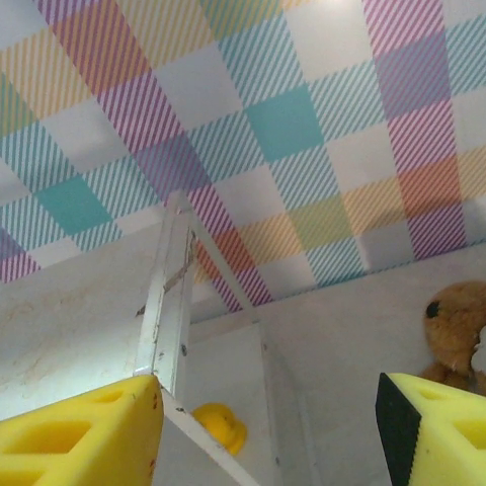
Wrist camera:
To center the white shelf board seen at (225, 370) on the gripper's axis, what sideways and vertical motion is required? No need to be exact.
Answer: Left: 4 cm, down: 25 cm
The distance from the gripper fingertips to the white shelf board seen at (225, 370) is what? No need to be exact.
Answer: About 37 cm
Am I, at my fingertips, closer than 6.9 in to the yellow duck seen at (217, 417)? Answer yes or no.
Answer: No
